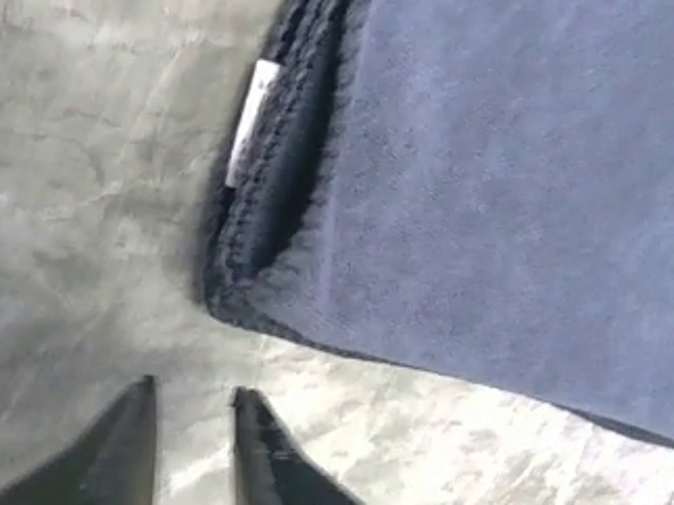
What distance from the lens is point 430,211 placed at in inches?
7.41

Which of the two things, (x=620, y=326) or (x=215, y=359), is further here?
(x=620, y=326)

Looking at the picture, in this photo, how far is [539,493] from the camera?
0.287m

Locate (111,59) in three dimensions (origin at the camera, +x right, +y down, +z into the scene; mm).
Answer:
(-39, -33, 140)

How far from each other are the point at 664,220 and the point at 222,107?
154mm

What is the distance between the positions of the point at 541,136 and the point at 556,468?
13.3cm

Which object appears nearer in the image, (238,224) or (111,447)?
(111,447)

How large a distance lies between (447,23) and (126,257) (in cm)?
8.2

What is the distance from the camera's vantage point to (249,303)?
16.4cm

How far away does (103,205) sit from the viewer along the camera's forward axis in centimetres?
14.7

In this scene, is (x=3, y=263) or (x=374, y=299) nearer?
(x=3, y=263)

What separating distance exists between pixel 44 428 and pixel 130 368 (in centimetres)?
2.1

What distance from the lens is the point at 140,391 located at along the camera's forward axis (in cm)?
14.6

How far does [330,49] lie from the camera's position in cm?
15.9

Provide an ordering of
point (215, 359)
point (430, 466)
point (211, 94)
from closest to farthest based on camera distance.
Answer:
point (211, 94) → point (215, 359) → point (430, 466)

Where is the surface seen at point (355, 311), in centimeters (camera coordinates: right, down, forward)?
(0.4, 1.3, 18.2)

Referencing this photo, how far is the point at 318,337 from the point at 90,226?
55 millimetres

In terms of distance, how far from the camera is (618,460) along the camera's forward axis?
316 millimetres

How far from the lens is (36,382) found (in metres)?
0.149

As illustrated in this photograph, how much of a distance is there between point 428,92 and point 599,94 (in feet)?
0.198

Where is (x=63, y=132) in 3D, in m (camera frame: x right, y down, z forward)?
(-0.047, -0.021, 0.138)

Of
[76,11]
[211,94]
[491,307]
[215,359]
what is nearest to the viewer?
[76,11]

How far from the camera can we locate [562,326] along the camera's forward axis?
23.8 centimetres
